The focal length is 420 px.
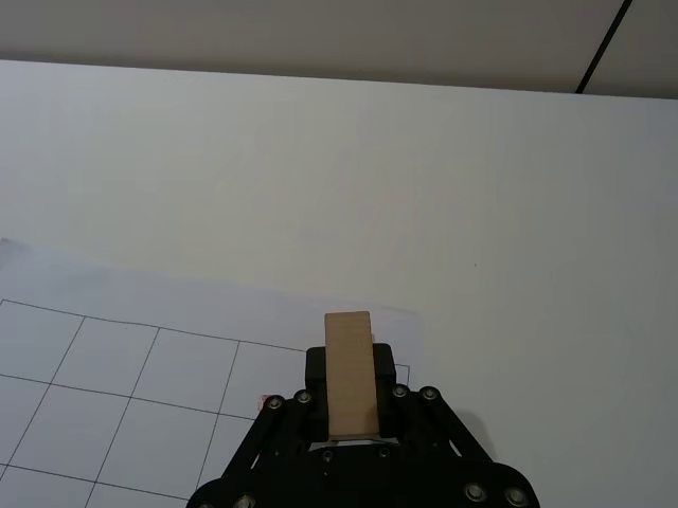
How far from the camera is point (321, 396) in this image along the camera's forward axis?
15.8cm

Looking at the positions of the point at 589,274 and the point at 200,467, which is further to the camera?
the point at 589,274

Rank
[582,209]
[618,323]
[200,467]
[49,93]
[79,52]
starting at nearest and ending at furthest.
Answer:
[200,467]
[618,323]
[582,209]
[49,93]
[79,52]

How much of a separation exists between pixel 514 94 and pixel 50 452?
28.1cm

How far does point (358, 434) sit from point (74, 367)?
11.9 centimetres

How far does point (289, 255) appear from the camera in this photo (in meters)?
0.20

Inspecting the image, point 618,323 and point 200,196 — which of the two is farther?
point 200,196

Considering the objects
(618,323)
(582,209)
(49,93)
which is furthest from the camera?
(49,93)

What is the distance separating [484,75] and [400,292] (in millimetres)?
182

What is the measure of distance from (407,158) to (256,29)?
143 mm

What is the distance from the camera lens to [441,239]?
0.20 m

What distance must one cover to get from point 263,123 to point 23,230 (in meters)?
0.13

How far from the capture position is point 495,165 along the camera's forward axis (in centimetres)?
21.8

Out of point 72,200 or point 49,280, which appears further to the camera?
point 72,200

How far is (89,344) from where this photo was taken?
175 millimetres

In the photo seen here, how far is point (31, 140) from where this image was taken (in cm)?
22.7

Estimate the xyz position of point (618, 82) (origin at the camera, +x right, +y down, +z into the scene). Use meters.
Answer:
(0.187, -0.115, 0.275)

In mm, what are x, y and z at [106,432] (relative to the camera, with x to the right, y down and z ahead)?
(-89, 69, 159)

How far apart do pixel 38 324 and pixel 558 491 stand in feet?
0.72

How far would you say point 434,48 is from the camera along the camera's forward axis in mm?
270

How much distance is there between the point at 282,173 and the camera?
21.7 centimetres

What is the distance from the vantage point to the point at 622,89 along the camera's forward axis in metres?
0.28

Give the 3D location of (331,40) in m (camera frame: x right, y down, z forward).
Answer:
(-0.004, -0.141, 0.274)
